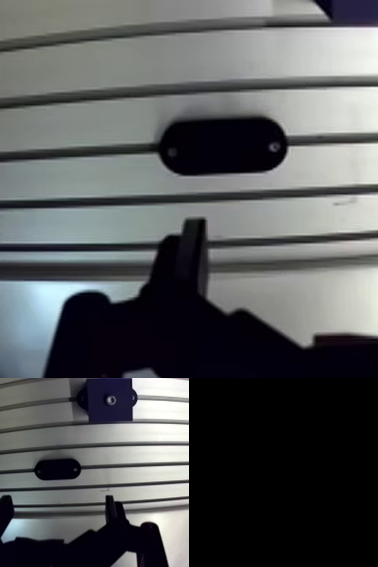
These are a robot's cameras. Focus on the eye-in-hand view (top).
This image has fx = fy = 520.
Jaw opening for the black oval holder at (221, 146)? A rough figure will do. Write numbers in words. four centimetres
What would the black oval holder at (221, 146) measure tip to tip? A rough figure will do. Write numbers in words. eleven centimetres
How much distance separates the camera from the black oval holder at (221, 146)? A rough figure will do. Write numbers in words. forty-two centimetres
